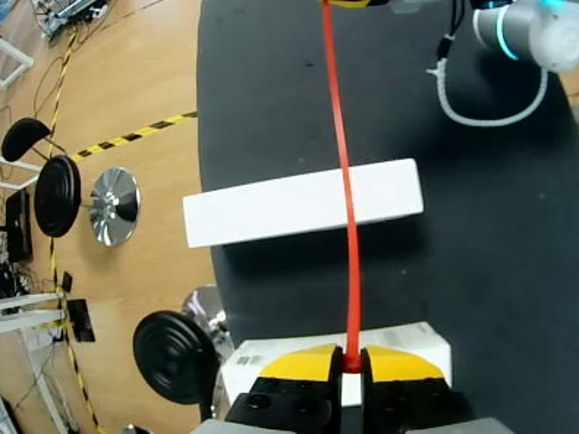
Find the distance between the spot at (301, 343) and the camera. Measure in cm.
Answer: 41.2
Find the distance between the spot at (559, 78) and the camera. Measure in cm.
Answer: 39.1
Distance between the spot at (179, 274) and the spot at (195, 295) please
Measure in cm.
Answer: 12.2
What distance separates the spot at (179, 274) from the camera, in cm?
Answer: 133.3
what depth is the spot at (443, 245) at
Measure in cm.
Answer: 41.6
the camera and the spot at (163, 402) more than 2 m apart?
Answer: no
